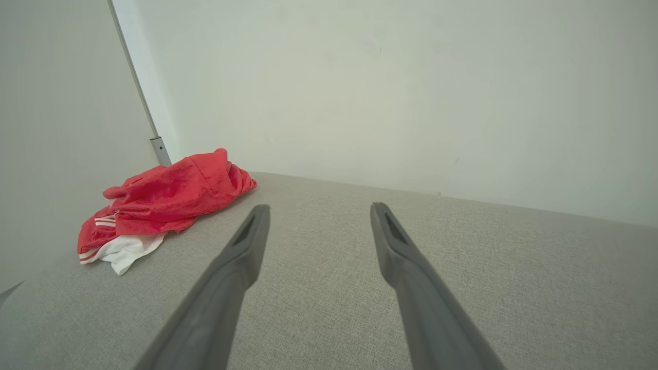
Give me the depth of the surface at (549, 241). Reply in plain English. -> 28.0 centimeters.
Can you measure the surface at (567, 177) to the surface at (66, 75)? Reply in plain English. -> I get 142.2 centimeters.
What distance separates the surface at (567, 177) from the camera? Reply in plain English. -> Roughly 46.6 centimeters from the viewpoint.
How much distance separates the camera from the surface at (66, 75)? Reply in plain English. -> Looks like 78.9 centimeters.
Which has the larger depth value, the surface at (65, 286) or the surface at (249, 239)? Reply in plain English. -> Probably the surface at (65, 286).
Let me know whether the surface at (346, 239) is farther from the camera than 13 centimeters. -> Yes.
